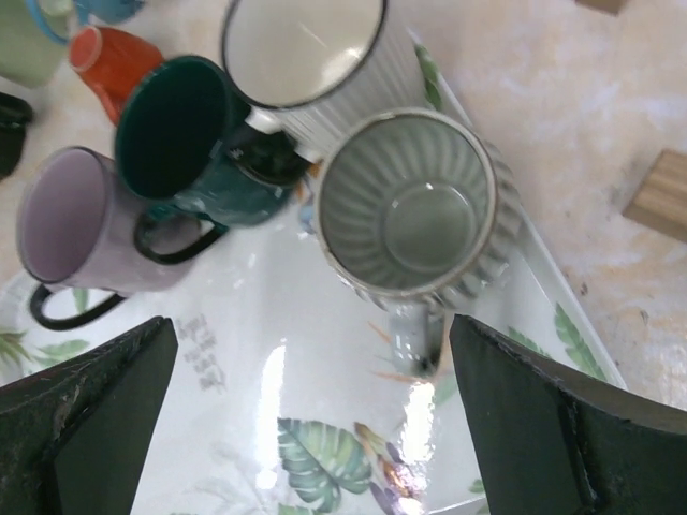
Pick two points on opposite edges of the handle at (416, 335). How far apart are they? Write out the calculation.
Physical span ≈ 3.4 cm
Edge pixels: (415, 304), (419, 377)
Apparent span = sqrt((419 - 415)^2 + (377 - 304)^2) = 73 px
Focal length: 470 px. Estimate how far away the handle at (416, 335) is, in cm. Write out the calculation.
Distance = focal length * physical span / apparent span = 470 * 3.4 / 73 = 21.9 cm
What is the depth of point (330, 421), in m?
0.292
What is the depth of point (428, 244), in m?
0.275
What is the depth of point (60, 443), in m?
0.083
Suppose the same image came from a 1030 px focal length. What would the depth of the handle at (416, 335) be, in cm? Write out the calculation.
Distance = focal length * physical span / apparent span = 1030 * 3.4 / 73 = 48.0 cm
